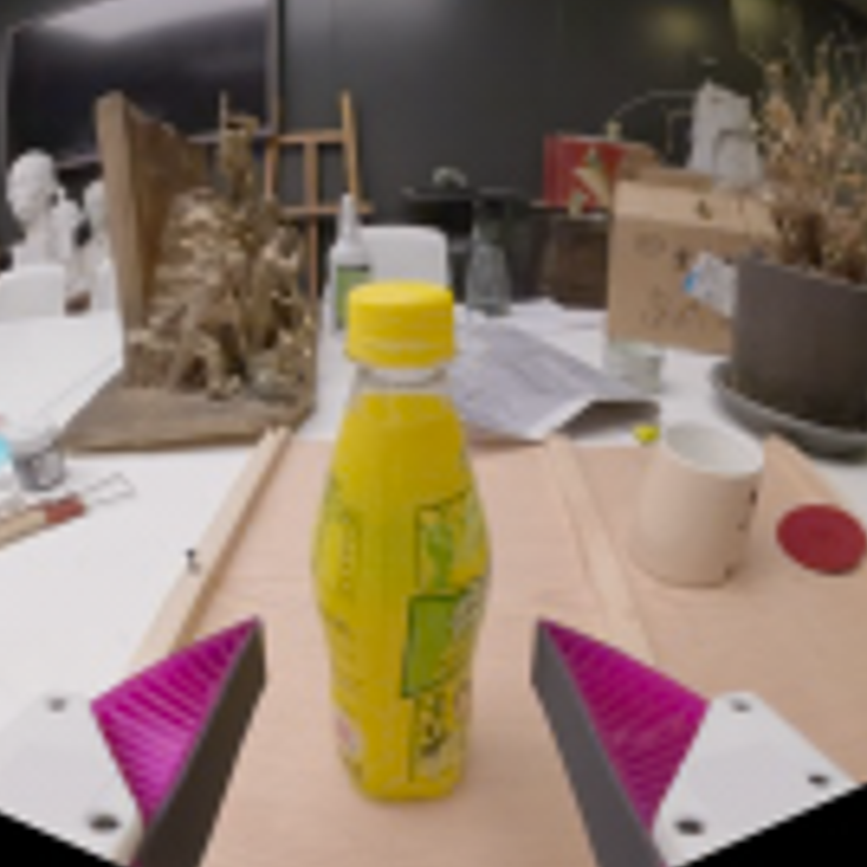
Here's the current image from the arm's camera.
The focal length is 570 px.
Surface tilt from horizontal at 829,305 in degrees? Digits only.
89

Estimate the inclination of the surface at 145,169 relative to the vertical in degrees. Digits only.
4

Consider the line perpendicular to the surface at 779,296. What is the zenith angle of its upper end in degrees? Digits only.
88

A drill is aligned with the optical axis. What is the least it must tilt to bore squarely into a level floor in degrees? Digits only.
64

